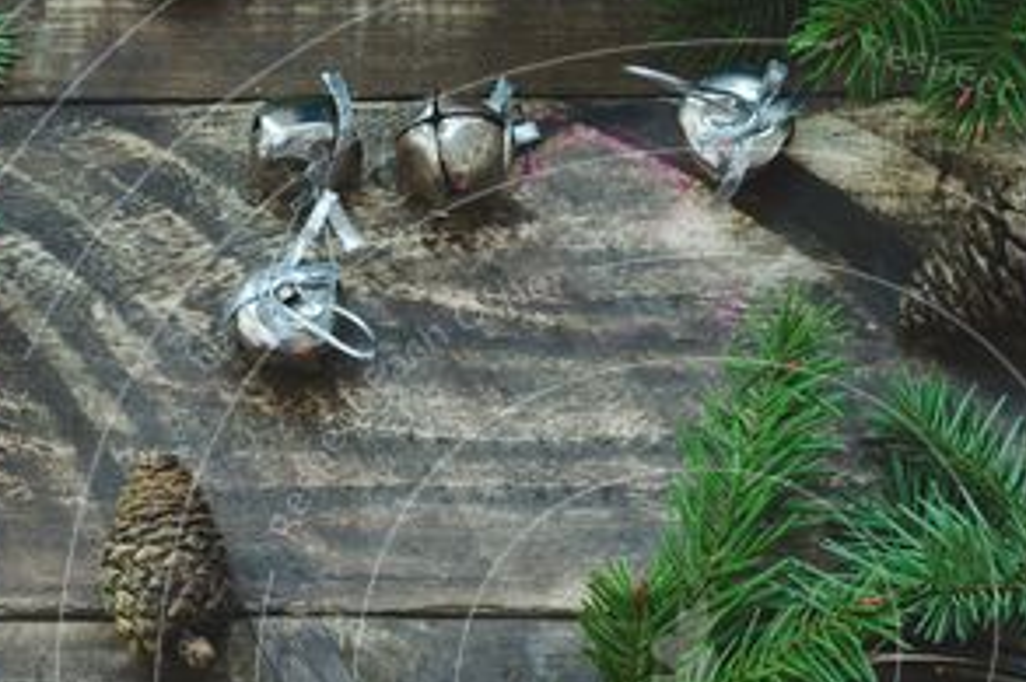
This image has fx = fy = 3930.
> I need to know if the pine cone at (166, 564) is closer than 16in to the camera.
nope
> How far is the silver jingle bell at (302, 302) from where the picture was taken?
36.7in
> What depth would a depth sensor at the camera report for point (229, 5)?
37.6in
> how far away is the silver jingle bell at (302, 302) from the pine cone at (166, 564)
2.8in
